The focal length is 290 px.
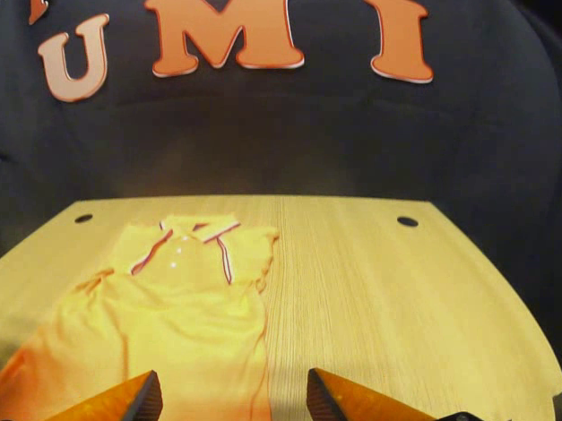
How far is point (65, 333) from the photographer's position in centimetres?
23.5

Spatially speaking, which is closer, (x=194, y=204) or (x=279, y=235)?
(x=279, y=235)

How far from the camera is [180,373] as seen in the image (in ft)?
0.72

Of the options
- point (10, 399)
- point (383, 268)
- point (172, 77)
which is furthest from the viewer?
point (172, 77)

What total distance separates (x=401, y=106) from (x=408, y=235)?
1.146 feet

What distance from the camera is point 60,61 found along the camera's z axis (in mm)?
516

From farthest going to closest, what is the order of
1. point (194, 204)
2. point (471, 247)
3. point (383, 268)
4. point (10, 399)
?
point (194, 204), point (471, 247), point (383, 268), point (10, 399)

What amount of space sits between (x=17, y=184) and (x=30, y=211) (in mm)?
122

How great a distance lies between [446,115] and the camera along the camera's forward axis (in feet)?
2.02

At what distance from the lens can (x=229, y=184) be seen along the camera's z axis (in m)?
0.76

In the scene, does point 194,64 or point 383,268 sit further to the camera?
point 194,64

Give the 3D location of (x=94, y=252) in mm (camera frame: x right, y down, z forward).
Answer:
(-352, 80, 460)

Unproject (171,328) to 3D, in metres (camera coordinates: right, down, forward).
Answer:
(-0.119, 0.148, 0.279)

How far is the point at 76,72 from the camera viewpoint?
0.55 metres

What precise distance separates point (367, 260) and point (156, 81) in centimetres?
63.5

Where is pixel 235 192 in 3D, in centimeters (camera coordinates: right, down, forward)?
(-12.1, -5.7, 77.0)

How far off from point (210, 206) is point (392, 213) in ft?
1.47

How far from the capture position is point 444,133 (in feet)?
2.12

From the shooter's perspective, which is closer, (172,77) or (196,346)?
(196,346)

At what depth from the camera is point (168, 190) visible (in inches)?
30.19

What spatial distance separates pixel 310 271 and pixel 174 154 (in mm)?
503

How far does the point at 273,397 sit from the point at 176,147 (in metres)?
0.67

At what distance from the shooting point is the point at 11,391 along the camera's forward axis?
13.5 cm
